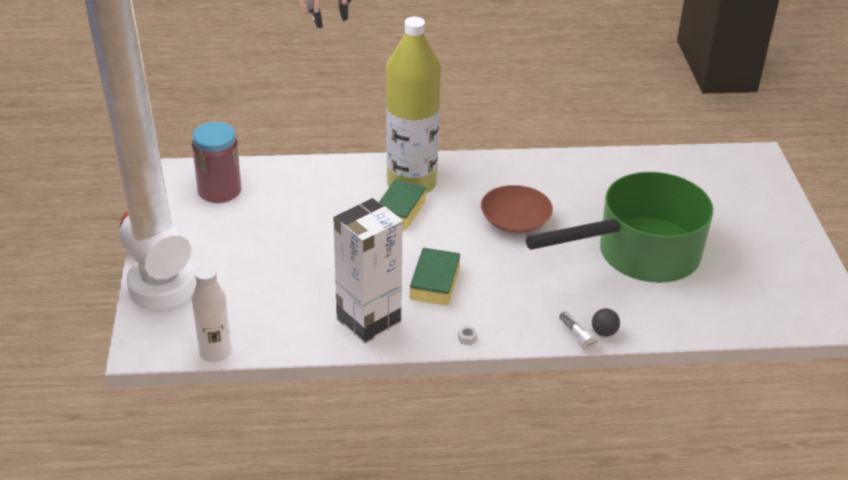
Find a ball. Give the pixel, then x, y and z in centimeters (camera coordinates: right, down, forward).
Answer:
[605,322], at (26.7, 12.1, 175.0)

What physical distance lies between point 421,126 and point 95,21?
0.611m

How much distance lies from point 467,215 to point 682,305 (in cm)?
39.0

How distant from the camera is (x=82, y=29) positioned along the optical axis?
13.794ft

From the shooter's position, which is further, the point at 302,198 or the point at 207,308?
the point at 302,198

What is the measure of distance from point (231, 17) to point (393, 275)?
279.5cm

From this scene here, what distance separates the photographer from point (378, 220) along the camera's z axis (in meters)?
1.662

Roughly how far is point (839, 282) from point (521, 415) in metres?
1.104

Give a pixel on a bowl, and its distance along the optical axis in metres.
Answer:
(516, 208), 2.008 metres

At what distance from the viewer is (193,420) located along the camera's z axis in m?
2.806

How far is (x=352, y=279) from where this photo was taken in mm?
1699

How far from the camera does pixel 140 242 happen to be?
1.738 meters

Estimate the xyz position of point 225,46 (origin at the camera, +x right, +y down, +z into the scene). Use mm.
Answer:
(-689, -672, 4136)

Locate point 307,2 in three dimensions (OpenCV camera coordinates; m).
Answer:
(-0.167, -0.341, 1.711)

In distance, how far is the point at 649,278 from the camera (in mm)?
1871

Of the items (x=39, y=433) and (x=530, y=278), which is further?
(x=39, y=433)

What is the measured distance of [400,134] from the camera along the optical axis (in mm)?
1959

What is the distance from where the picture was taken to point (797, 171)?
3639mm

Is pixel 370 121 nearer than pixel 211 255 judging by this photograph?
No
